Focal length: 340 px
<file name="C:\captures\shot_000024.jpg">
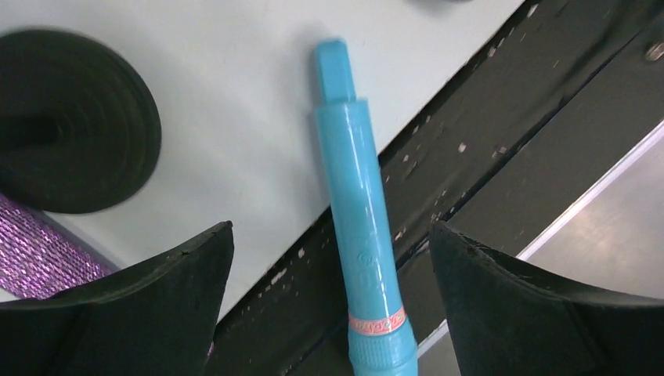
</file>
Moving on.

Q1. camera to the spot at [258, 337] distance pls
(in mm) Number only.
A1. 250

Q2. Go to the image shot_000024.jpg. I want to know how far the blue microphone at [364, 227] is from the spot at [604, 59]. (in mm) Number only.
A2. 186

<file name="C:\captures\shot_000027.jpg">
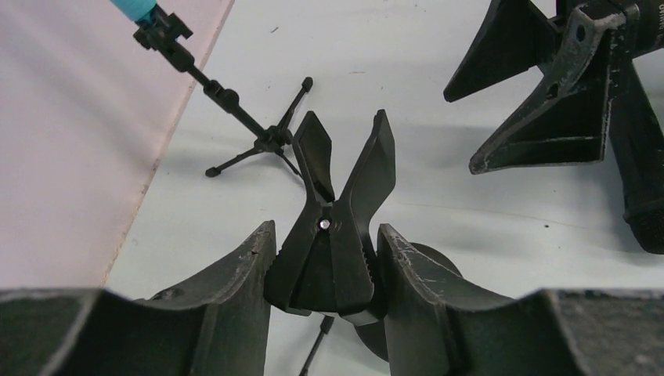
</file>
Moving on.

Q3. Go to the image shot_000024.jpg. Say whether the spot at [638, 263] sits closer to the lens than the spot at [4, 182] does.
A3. no

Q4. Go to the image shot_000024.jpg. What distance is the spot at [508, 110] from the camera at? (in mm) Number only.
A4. 216

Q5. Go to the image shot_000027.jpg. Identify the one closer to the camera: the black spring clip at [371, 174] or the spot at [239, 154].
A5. black spring clip at [371, 174]

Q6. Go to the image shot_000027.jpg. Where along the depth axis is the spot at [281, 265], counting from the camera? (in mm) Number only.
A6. 115

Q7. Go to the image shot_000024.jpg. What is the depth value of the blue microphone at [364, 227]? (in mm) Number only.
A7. 196

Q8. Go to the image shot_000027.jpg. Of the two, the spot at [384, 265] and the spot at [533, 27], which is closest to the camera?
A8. spot at [384, 265]

